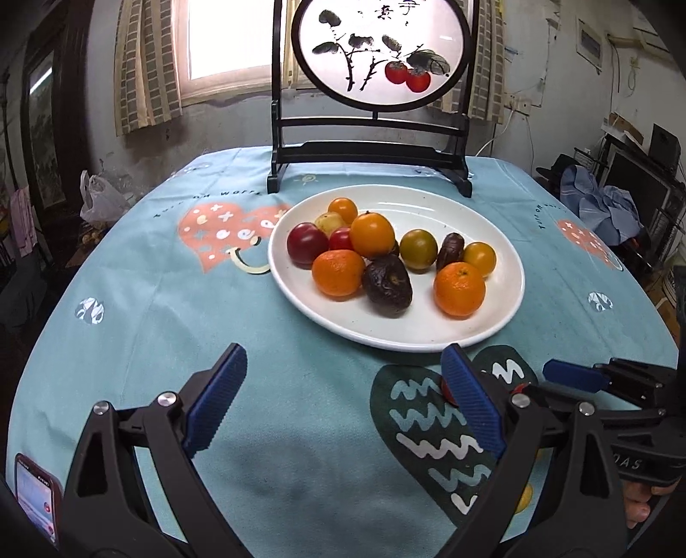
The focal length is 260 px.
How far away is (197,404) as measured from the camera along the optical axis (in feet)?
0.219

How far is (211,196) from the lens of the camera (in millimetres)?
368

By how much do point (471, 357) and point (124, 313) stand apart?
318 millimetres

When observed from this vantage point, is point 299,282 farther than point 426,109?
No

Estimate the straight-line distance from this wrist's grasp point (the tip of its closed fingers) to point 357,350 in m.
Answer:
0.064

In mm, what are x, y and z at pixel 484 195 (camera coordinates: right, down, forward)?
(265, -143, 427)

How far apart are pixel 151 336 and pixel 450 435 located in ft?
0.810

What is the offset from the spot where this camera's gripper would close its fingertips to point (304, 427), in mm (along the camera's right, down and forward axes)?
(-24, 64, 15)

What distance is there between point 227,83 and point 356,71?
0.811 m

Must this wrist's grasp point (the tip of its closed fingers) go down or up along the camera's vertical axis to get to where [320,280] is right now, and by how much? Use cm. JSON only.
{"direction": "up", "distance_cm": 2.9}

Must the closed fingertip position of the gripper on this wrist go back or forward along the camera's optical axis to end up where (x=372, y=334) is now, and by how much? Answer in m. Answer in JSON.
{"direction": "forward", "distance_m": 0.065}

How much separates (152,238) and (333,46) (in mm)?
410

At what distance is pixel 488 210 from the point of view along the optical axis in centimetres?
38.8

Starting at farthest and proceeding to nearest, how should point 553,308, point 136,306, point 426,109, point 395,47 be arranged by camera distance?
1. point 426,109
2. point 395,47
3. point 553,308
4. point 136,306

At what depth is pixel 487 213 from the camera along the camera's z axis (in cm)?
38.3

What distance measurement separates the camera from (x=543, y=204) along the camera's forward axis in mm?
411

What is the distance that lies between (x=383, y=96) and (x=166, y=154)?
41.76 inches

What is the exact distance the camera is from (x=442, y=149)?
1031 millimetres

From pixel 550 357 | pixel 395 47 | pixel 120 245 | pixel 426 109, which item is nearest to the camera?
pixel 550 357

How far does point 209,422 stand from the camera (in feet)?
0.229

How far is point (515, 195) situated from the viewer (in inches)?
17.17

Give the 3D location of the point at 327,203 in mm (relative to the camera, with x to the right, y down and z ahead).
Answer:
(-19, -86, 320)

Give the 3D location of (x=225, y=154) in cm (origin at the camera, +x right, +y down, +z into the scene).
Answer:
(-28.6, -28.6, 55.1)

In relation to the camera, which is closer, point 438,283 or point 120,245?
point 438,283

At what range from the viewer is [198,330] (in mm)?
192

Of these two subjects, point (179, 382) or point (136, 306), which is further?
point (136, 306)

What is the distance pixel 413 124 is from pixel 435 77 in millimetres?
102
